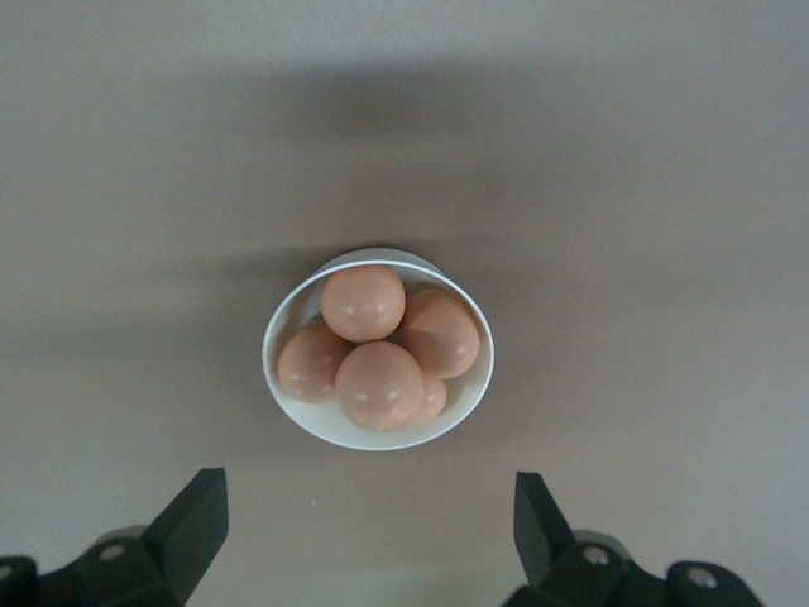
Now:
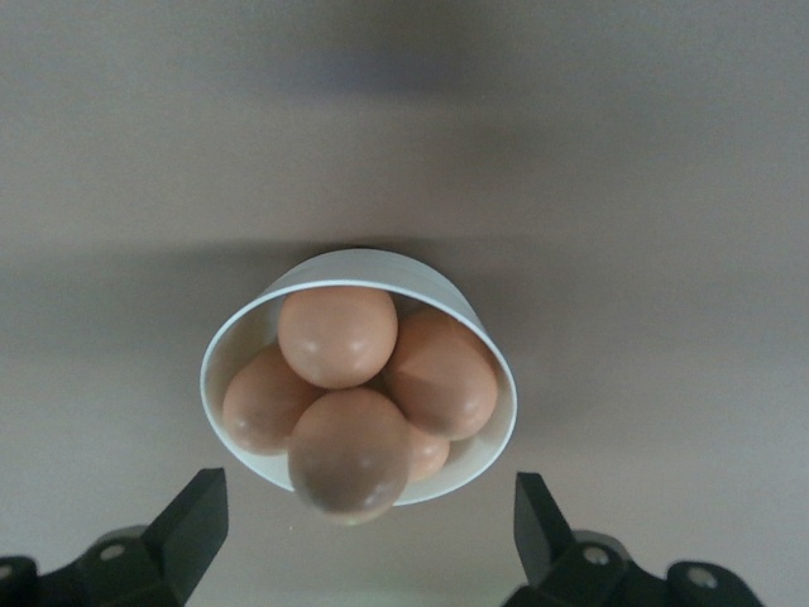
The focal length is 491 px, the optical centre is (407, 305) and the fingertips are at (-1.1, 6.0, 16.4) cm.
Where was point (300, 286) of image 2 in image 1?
[337, 268]
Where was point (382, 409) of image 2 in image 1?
[399, 354]
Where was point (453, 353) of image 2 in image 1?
[446, 312]
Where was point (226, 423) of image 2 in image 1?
[282, 379]
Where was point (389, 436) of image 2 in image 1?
[406, 374]
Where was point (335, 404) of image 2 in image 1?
[367, 350]
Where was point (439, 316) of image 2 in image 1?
[434, 291]
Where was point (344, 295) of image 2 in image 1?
[369, 272]
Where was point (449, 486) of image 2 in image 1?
[447, 426]
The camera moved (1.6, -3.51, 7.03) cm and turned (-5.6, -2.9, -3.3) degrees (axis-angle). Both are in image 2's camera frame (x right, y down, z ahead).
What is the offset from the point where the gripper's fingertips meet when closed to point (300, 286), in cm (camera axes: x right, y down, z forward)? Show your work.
Same point in image 1: (337, 268)
Lens distortion: small
Without the rotation = (337, 268) rotated by (5.6, 2.9, 3.3) degrees = (365, 216)
Shift in y = 216 − 286 = -70 px
Pixels from centre = 216 − 305 = -89 px
Depth = (focal length × move down − pixels from centre × move ahead) / shift = (491 × (-3.51) − (-89) × 7.03) / (-70) = (-1723.41 − (-625.67)) / (-70) = -1097.74 / (-70) = 15.7 cm
Right of the camera = (x − centre x) × depth / focal length = (300 − 407) × 15.7 / 491 = -3.4 cm
Down from the camera = (y − centre y) × depth / focal length = (286 − 305) × 15.7 / 491 = -0.6 cm
From the fingertips = (right, down, depth) − fingertips = (-3.4, -0.6, 15.7) − (-1.1, 6.0, 16.4) = (-2.3, -6.6, -0.7) cm
Is that point where the fingertips would close? no
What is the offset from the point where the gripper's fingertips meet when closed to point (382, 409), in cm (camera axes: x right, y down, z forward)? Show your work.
Same point in image 1: (399, 354)
Lens distortion: small
Without the rotation = (399, 354) rotated by (5.6, 2.9, 3.3) degrees = (422, 306)
Shift in y = 306 − 409 = -103 px
Pixels from centre = 306 − 305 = 1 px
Depth = (focal length × move down − pixels from centre × move ahead) / shift = (491 × (-3.51) − 1 × 7.03) / (-103) = (-1723.41 − 7.03) / (-103) = -1730.44 / (-103) = 16.8 cm
Right of the camera = (x − centre x) × depth / focal length = (382 − 407) × 16.8 / 491 = -0.9 cm
Down from the camera = (y − centre y) × depth / focal length = (409 − 305) × 16.8 / 491 = 3.6 cm
From the fingertips = (right, down, depth) − fingertips = (-0.9, 3.6, 16.8) − (-1.1, 6.0, 16.4) = (0.2, -2.4, 0.4) cm
Is that point where the fingertips would close? no
